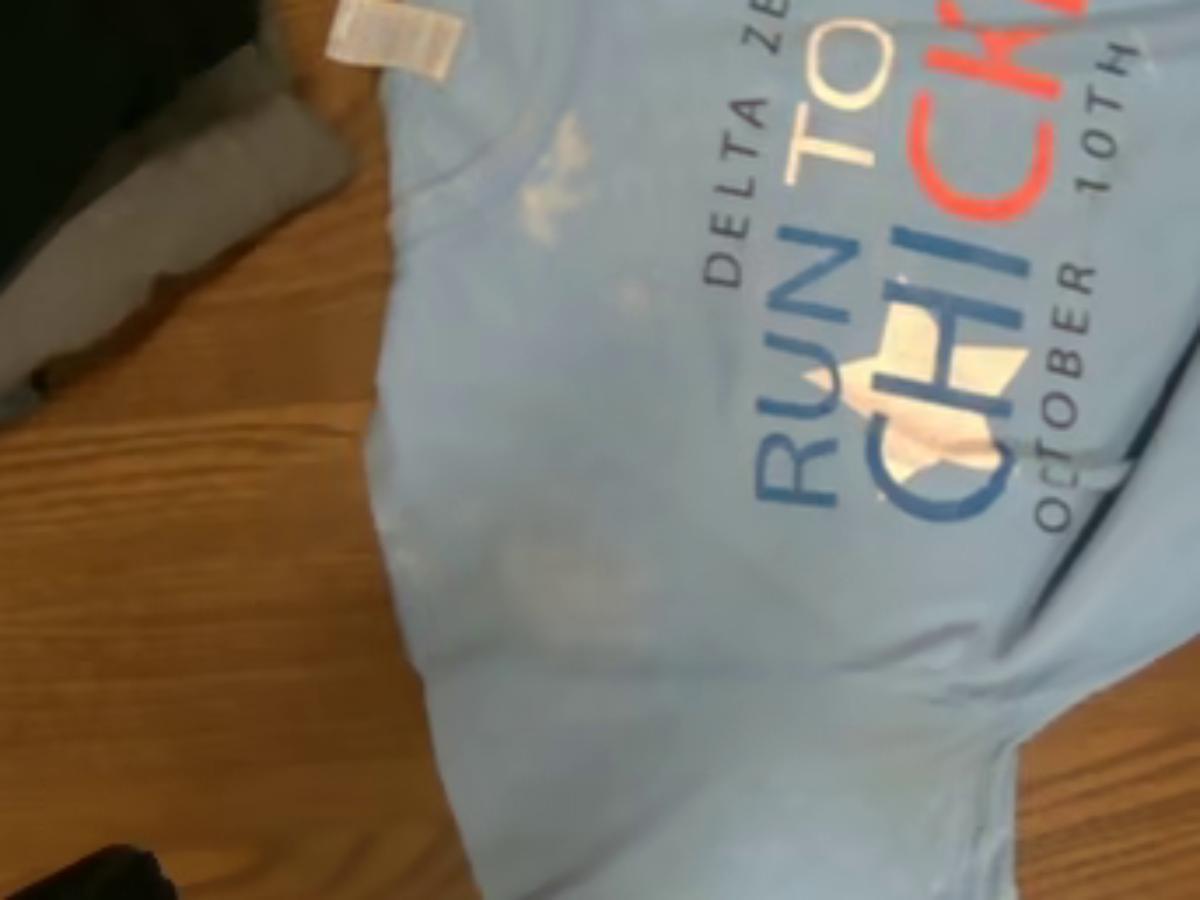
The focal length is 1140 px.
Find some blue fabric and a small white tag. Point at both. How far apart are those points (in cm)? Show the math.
Blue fabric: pixel (977, 222), depth ≈ 43.8 cm
Small white tag: pixel (393, 36), depth ≈ 41.9 cm
Offset across the image ≈ 22.9 cm
Depth offset = 43.8 - 41.9 = 1.9 cm
Total distance = √(offset across the image² + depth offset²) = √(22.9² + 1.9²) = 23.0 cm
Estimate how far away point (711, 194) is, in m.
0.430
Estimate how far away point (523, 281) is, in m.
0.425
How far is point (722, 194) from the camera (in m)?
0.430
